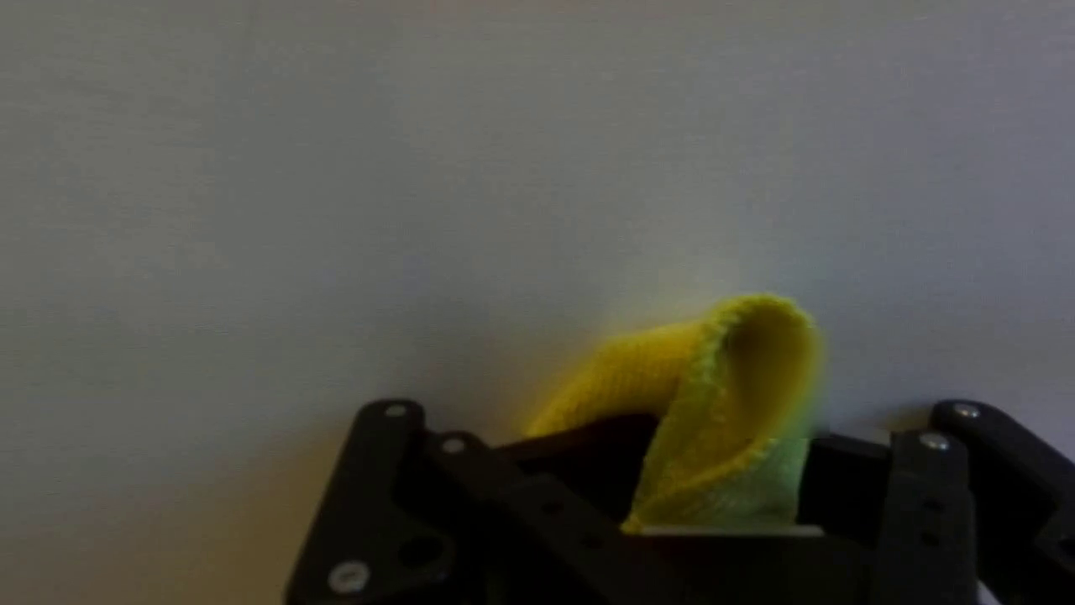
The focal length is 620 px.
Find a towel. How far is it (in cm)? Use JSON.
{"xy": [715, 372], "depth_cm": 12.4}
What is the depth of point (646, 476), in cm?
10.0
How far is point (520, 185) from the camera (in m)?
0.123
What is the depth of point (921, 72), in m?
0.117
